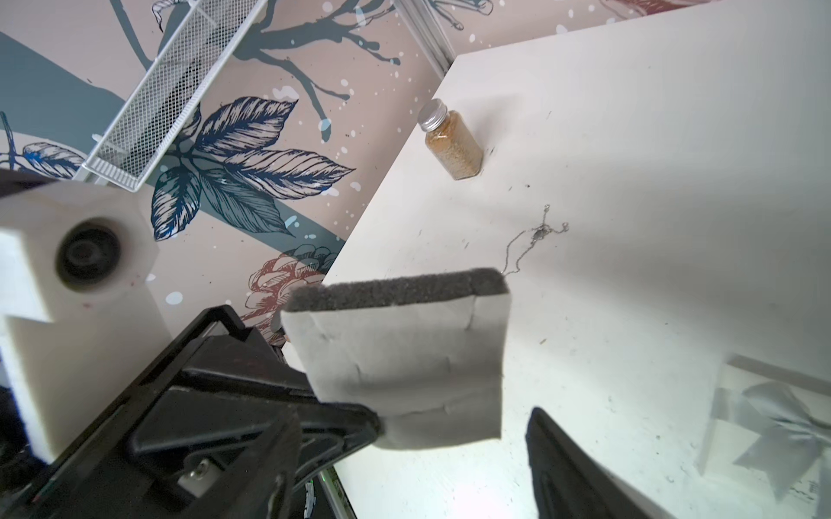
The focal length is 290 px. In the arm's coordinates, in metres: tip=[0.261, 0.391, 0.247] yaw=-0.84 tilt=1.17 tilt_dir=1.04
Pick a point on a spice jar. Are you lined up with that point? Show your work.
Spice jar: at (452, 143)
Going straight down, the gripper lands at: (441, 427)
Offset right in the picture ~ -0.045 m, ignoring height (the point only appears right of the landing spot because of the viewpoint)
Offset up in the picture ~ 0.342 m
Picture right, in the arm's axes = (cos(yaw), sin(yaw)) = (cos(-0.84), sin(-0.84)) = (0.667, -0.745)
Picture up, in the arm's axes = (-sin(yaw), cos(yaw)) = (0.745, 0.667)
Move = offset right * picture right + offset up * picture up = -0.045 * (0.667, -0.745) + 0.342 * (0.745, 0.667) = (0.225, 0.262) m
Goal = tip + move = (0.261, 0.391) + (0.225, 0.262) = (0.486, 0.653) m
Length of the move = sqrt(0.225**2 + 0.262**2) = 0.345 m
Lined up (within 0.02 m)? 0.345 >= 0.02, so no
